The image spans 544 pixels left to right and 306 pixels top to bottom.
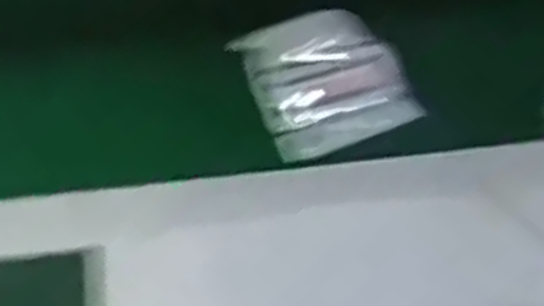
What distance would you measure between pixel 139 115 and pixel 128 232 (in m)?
0.375

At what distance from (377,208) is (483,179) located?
0.080 m

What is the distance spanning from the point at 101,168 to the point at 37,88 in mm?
107

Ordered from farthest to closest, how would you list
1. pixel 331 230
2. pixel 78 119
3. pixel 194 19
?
pixel 78 119
pixel 194 19
pixel 331 230

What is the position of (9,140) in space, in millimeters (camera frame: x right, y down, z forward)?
(-277, -13, 1064)

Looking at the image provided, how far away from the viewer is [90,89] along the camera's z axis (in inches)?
40.12

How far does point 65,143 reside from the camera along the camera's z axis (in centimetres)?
105.8

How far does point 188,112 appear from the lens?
39.11 inches

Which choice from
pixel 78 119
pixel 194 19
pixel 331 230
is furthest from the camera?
pixel 78 119

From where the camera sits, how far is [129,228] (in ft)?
2.155

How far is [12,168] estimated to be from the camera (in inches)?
42.56

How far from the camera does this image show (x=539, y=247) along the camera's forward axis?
0.687m

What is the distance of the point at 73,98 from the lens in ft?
3.370

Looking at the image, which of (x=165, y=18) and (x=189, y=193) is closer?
(x=189, y=193)

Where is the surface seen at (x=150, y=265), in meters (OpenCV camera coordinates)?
(-0.078, 0.072, 0.636)

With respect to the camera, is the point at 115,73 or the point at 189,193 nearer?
the point at 189,193

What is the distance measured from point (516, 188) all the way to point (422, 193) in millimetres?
67

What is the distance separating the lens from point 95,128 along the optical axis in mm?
1042

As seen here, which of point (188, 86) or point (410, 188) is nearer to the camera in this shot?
point (410, 188)

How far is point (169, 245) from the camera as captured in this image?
0.646 metres

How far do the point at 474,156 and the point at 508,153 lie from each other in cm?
2.4

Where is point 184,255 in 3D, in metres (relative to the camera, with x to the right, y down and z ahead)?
(-0.056, 0.066, 0.640)

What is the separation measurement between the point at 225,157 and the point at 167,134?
0.063 metres
